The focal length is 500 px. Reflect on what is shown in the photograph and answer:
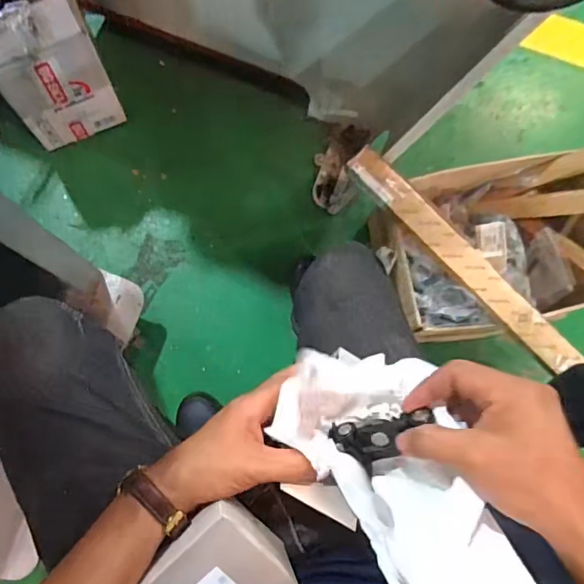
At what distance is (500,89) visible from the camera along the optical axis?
138.5 cm

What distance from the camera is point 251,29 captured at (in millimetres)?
1135

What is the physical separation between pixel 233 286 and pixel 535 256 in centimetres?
67.1

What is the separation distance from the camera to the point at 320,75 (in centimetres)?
120.4

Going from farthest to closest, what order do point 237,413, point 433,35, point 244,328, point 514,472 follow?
point 244,328
point 433,35
point 237,413
point 514,472

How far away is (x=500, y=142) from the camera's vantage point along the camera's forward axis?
1.311m

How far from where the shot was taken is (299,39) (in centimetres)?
113.4

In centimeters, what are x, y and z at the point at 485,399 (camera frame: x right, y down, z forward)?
(12.6, 7.3, 33.1)

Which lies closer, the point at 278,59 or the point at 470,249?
the point at 470,249

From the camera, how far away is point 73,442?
439 millimetres

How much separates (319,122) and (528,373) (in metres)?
0.783

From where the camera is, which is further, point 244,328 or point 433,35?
point 244,328

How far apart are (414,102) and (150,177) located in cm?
61.6

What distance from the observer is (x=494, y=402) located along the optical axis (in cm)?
32.4

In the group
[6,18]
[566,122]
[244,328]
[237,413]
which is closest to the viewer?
[237,413]

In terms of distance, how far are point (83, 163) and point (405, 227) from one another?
2.570ft

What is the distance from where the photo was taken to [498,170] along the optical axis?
1.132 metres

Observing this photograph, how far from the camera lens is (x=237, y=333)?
3.756 feet

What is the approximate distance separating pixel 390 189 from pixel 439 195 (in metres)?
0.221

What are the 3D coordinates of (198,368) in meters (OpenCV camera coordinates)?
(-0.221, 0.184, 1.123)

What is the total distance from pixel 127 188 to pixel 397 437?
1.033 meters

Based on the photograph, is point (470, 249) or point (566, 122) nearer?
point (470, 249)

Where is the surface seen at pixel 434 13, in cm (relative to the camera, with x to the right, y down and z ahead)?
(23.9, -46.8, 96.6)
